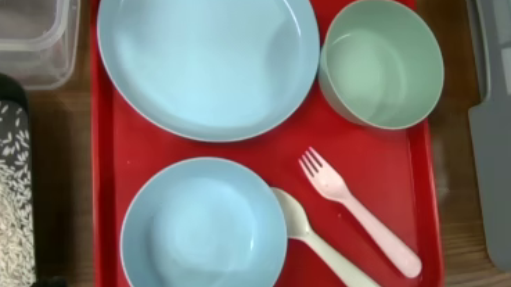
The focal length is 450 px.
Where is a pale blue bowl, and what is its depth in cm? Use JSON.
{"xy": [204, 223], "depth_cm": 36.7}
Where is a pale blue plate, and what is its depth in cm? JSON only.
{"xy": [209, 35], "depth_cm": 39.3}
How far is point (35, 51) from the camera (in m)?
0.267
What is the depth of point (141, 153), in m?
0.362
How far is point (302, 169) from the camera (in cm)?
40.2
